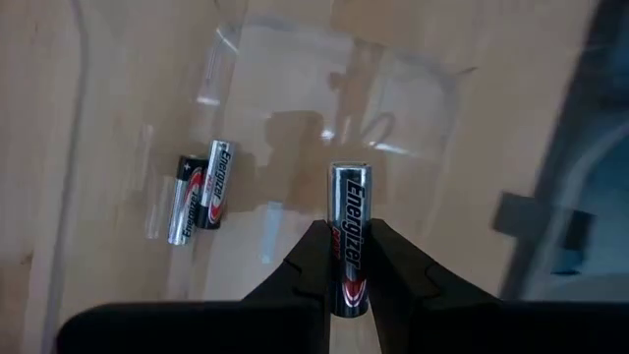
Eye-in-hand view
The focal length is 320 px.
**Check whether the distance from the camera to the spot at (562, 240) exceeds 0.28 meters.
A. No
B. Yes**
A. No

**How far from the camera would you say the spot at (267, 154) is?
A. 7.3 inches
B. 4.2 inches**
A. 7.3 inches

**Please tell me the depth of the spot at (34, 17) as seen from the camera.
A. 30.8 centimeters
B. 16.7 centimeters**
B. 16.7 centimeters

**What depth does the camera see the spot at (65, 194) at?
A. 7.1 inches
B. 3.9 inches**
A. 7.1 inches

